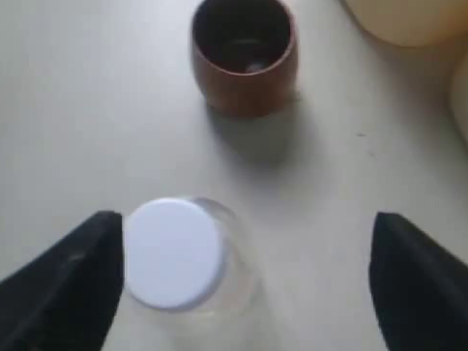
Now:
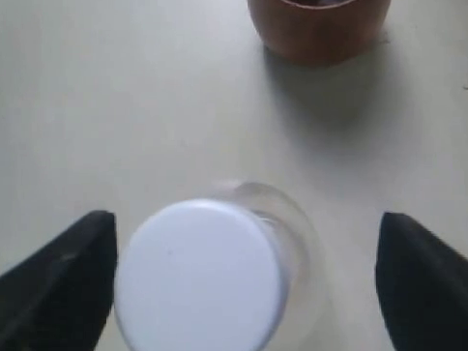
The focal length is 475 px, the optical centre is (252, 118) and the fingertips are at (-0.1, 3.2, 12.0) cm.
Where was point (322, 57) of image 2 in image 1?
[250, 112]
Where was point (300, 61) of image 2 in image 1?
[234, 115]
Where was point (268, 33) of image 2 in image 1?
[209, 93]
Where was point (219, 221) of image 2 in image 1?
[186, 213]
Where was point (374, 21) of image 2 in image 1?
[286, 85]
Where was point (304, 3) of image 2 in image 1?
[234, 71]
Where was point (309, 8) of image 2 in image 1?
[238, 74]
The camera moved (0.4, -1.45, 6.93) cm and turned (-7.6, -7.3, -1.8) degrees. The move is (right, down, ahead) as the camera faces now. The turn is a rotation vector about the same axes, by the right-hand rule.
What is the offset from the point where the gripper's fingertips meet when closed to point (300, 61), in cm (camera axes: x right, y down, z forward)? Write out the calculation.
Same point in image 1: (234, 115)
Lens distortion: small
Corrected for the turn = (234, 115) rotated by (7.6, 7.3, 1.8) degrees = (296, 52)
Parallax in y = 52 − 61 = -9 px, too small to triangulate
Depth by eye ≈ 25.5 cm
Right of the camera = (x − centre x) × depth / focal length = (300 − 252) × 25.5 / 475 = 2.6 cm
Down from the camera = (y − centre y) × depth / focal length = (61 − 118) × 25.5 / 475 = -3.1 cm
Offset = (right, down, depth) − fingertips = (2.6, -3.1, 25.5) − (-0.1, 3.2, 12.0) = (2.7, -6.3, 13.5) cm
Would closing now pinch that exact spot? no
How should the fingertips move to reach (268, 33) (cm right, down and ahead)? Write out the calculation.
Same point in image 1: (209, 93)
Lens distortion: small
Corrected for the turn = (209, 93) rotated by (7.6, 7.3, 1.8) degrees = (271, 29)
Parallax in y = 29 − 33 = -4 px, too small to triangulate
Depth by eye ≈ 24.2 cm
Right of the camera = (x − centre x) × depth / focal length = (268 − 252) × 24.2 / 475 = 0.8 cm
Down from the camera = (y − centre y) × depth / focal length = (33 − 118) × 24.2 / 475 = -4.3 cm
Offset = (right, down, depth) − fingertips = (0.8, -4.3, 24.2) − (-0.1, 3.2, 12.0) = (0.9, -7.5, 12.2) cm
Would closing now pinch that exact spot? no
